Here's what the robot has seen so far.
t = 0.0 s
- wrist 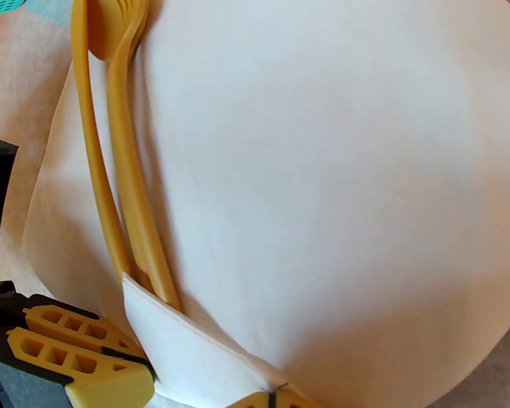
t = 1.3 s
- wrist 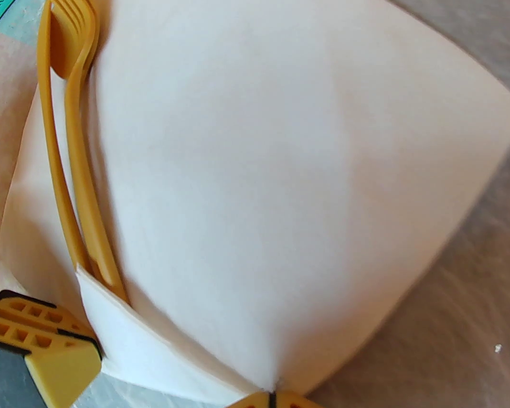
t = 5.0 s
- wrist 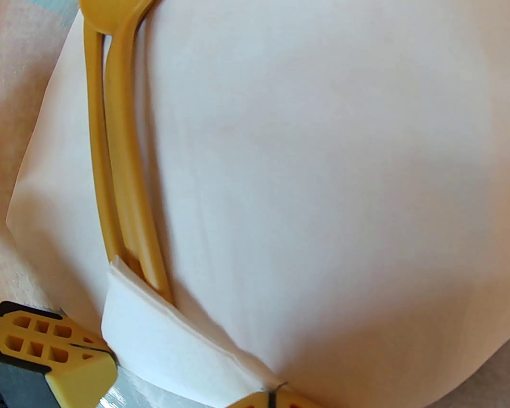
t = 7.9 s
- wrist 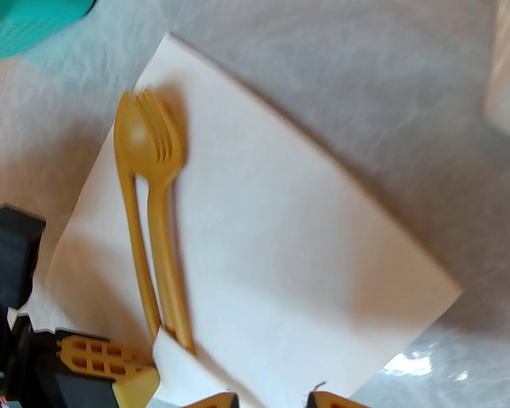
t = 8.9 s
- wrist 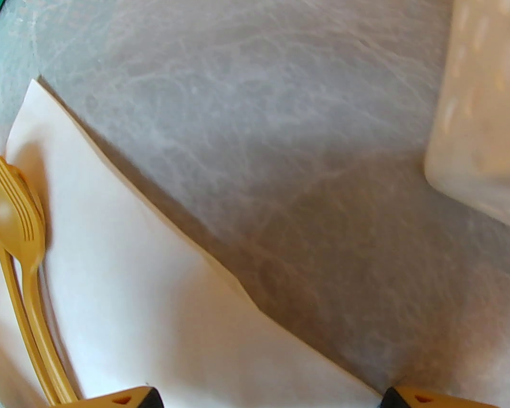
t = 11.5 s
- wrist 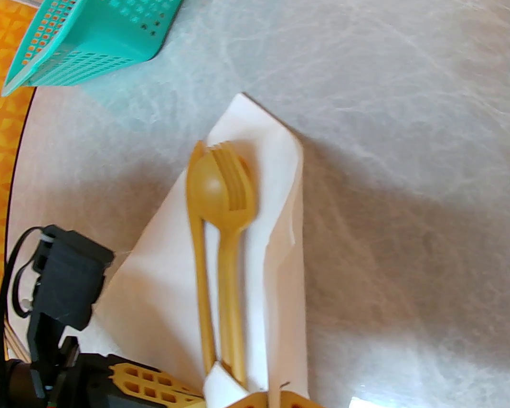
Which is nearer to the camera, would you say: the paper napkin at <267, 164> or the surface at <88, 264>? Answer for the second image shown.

the paper napkin at <267, 164>

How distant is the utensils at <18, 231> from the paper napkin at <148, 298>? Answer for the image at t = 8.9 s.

7 cm

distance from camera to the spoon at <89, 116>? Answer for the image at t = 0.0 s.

10 cm

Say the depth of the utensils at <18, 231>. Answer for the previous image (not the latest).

10 cm

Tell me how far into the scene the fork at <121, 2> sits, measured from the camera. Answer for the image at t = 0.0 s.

9 cm

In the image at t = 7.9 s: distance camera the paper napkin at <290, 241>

13 cm

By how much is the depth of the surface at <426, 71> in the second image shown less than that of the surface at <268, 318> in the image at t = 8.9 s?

3 cm

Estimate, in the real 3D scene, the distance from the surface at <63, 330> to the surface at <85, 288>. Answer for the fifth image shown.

3 cm

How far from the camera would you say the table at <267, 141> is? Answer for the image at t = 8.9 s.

9 cm

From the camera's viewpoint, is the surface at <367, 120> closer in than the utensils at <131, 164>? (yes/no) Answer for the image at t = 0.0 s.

yes

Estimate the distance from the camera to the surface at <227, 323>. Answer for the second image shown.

9 cm

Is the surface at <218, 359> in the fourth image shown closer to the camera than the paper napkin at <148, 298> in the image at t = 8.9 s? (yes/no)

no

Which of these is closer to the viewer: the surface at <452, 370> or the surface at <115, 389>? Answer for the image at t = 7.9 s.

the surface at <452, 370>

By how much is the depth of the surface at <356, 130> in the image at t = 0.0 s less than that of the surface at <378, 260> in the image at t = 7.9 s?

5 cm

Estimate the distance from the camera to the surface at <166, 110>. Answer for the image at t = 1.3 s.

9 cm

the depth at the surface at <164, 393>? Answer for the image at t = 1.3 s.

11 cm

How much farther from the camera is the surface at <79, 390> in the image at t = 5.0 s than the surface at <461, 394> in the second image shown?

4 cm

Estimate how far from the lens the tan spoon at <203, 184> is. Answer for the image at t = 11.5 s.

18 cm

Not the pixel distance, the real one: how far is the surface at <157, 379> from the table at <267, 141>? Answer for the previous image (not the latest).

9 cm

